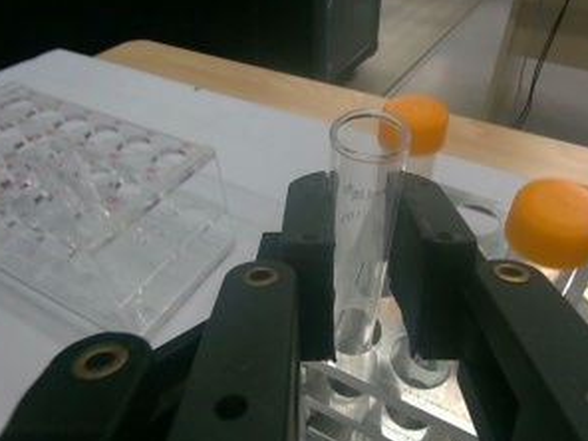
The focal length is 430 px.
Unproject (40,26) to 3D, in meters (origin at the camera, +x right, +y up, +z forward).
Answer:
(-0.514, 0.396, 0.914)

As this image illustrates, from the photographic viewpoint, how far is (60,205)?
19.8 centimetres

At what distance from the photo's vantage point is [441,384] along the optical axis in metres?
0.123

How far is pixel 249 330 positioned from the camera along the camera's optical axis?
6.1 cm

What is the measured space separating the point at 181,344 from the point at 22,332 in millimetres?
204

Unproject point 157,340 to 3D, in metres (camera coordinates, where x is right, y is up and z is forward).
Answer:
(-0.068, -0.061, 0.225)

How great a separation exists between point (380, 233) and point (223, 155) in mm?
270

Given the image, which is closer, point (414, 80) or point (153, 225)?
point (153, 225)

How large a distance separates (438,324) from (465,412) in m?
0.055

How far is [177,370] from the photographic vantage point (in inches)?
2.78

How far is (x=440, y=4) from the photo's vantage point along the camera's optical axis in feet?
8.935

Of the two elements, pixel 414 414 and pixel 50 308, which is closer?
pixel 414 414

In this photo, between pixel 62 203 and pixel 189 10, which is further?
pixel 189 10

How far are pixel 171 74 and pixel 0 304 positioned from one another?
1.068 feet

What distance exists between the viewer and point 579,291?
131mm

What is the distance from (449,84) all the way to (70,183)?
1.978 metres

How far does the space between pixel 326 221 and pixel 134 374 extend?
0.136ft

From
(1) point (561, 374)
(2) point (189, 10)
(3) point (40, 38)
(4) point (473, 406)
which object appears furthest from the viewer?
(2) point (189, 10)

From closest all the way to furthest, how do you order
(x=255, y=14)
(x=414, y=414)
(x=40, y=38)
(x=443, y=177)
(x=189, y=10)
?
(x=414, y=414)
(x=443, y=177)
(x=40, y=38)
(x=189, y=10)
(x=255, y=14)

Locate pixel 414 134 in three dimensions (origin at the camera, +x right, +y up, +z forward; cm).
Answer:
(3.7, 2.6, 12.8)

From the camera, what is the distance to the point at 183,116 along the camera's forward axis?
38.7cm

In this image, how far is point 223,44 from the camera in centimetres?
135.7

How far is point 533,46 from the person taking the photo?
4.041 ft
